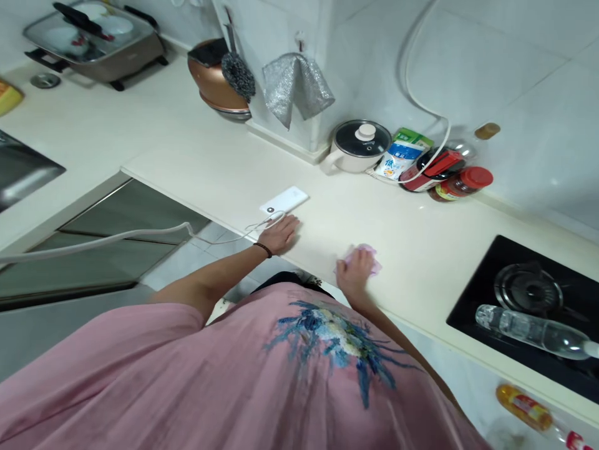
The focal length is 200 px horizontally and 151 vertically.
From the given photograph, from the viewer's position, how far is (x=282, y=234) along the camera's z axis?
54.6 cm

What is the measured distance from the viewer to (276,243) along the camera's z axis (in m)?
0.545

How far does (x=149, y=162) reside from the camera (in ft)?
2.217

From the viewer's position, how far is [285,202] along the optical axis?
0.607 m

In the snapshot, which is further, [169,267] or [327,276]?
[169,267]

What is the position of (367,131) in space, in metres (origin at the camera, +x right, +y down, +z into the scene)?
(0.181, -0.329, 0.514)

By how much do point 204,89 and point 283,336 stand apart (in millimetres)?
846

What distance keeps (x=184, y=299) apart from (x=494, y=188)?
0.871m

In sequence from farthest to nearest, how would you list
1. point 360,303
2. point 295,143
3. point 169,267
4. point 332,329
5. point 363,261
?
point 169,267 > point 295,143 > point 363,261 > point 360,303 > point 332,329

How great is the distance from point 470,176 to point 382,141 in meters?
0.274

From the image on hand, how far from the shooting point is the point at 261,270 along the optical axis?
1389mm

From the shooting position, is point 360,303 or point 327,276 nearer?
point 360,303

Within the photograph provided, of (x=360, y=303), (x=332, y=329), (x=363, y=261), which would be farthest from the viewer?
(x=363, y=261)

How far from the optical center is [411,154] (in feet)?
1.944

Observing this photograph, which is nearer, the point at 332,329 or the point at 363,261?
the point at 332,329

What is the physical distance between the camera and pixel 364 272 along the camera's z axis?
525 mm

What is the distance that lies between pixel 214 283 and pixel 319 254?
36.5 centimetres

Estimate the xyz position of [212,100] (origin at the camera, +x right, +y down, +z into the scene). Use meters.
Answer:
(-0.266, -0.507, 0.634)

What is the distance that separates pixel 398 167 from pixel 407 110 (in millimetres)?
200

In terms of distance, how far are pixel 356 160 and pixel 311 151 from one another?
14.9 centimetres

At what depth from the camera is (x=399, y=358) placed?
0.211 m

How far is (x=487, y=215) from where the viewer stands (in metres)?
0.635

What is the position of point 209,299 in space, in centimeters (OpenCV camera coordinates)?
(-14.2, 15.8, 33.2)
